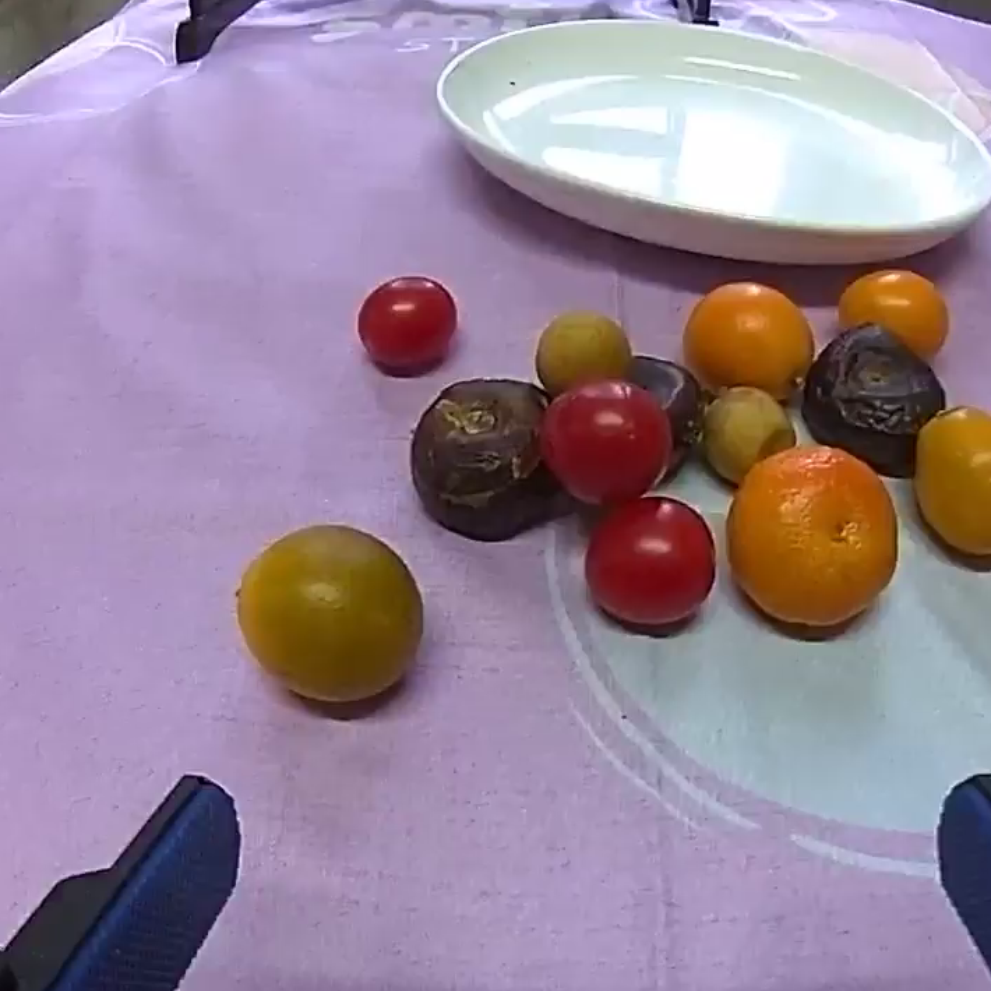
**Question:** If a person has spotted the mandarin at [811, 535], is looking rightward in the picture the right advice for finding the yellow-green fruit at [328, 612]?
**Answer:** no

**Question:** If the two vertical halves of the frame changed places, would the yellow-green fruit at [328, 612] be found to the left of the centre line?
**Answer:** no

